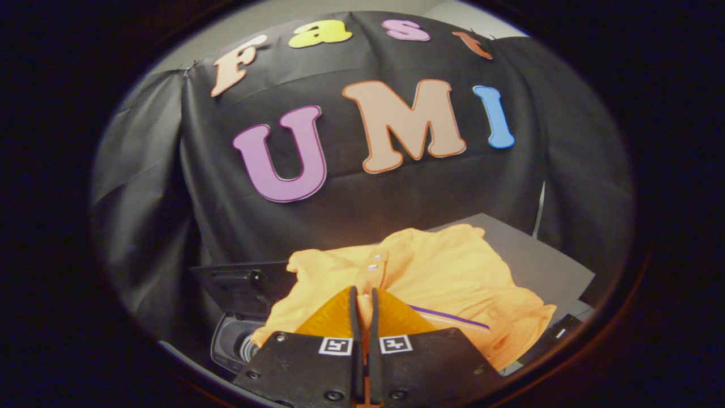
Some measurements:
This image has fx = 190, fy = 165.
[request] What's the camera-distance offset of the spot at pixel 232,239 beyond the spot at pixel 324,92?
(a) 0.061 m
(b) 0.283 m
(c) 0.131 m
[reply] c
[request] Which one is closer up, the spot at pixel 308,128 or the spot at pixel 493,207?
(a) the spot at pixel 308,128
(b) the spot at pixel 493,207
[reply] a
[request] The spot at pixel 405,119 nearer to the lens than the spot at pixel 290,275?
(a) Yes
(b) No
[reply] b
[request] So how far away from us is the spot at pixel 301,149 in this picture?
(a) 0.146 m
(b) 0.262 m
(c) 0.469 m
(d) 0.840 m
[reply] c
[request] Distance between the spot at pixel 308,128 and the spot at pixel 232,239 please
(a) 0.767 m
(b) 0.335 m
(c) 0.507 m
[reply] c
